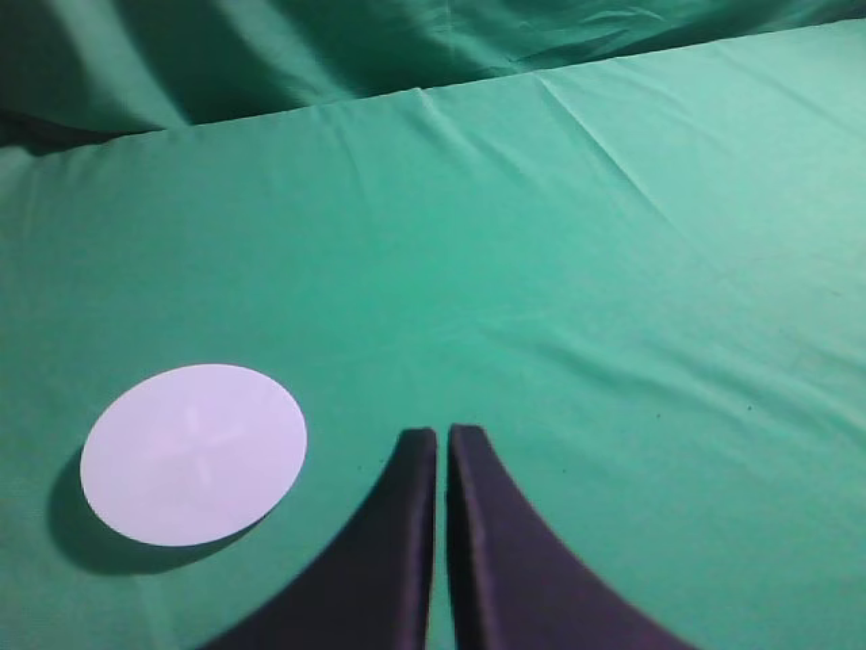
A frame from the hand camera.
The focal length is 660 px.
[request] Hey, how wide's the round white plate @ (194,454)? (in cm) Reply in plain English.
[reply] The physical width of the round white plate @ (194,454) comes out to 11.8 cm.
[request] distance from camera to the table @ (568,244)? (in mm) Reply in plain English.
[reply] From the lens, the table @ (568,244) is about 507 mm away.
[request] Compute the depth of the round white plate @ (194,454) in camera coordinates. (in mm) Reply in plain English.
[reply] The distance between the lens and the round white plate @ (194,454) is 371 mm.
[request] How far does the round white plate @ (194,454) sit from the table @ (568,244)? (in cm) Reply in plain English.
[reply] Straight-line distance, the table @ (568,244) to the round white plate @ (194,454): 30.1 cm.
